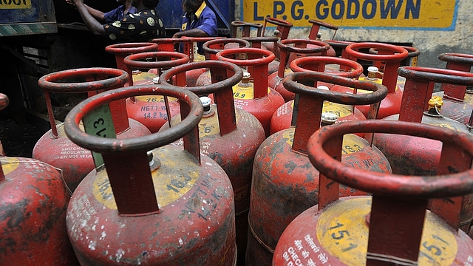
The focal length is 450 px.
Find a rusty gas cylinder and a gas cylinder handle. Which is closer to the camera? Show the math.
Rusty gas cylinder: pixel (58, 137), depth ≈ 114.9 cm
Gas cylinder handle: pixel (135, 148), depth ≈ 72.1 cm
Comparison: 72.1 < 114.9
Answer: gas cylinder handle
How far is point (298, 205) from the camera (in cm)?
100.7
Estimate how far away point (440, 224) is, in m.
0.776
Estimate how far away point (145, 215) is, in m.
0.821
